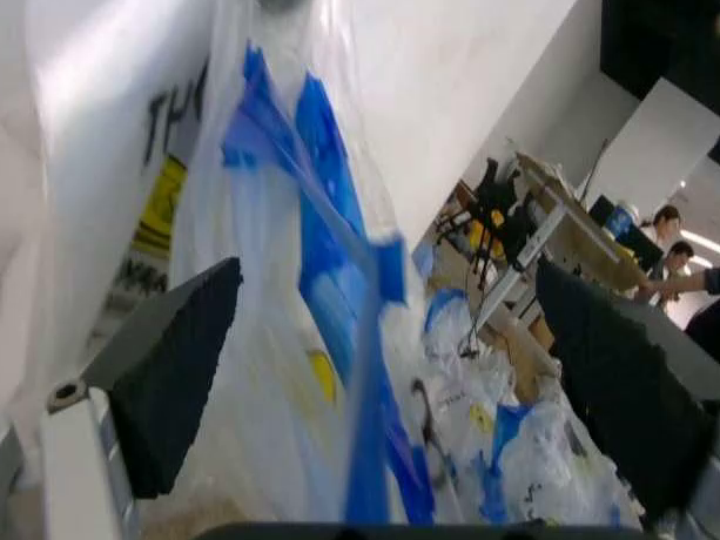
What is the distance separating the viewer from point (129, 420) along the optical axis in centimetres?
7.2

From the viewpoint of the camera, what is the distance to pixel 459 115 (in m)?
0.573

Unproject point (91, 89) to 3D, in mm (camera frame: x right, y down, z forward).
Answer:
(-113, -57, 157)

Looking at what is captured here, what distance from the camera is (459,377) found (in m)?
0.963

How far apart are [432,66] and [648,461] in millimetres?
440

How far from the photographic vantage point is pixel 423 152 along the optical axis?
0.562 m

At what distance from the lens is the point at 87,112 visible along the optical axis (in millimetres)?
158

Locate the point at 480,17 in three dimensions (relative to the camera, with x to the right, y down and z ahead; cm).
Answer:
(15.1, -23.7, 47.6)

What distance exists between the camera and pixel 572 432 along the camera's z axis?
0.783 m

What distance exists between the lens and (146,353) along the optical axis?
0.254 feet

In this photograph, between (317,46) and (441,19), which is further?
(441,19)

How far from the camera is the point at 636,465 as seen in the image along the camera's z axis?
0.285 feet

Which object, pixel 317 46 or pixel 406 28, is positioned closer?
pixel 317 46

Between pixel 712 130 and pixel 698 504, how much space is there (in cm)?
572.2

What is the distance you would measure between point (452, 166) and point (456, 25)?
0.221 m

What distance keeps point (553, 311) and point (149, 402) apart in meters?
0.110

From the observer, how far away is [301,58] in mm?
290

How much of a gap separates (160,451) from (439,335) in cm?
101.4

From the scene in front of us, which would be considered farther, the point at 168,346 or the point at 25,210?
the point at 25,210

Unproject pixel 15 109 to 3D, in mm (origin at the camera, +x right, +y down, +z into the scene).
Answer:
(-205, -72, 223)

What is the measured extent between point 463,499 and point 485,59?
0.608 m

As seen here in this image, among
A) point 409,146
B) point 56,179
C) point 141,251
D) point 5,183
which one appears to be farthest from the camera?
point 409,146

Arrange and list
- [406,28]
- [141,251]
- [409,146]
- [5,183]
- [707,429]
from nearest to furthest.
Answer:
1. [707,429]
2. [5,183]
3. [141,251]
4. [406,28]
5. [409,146]
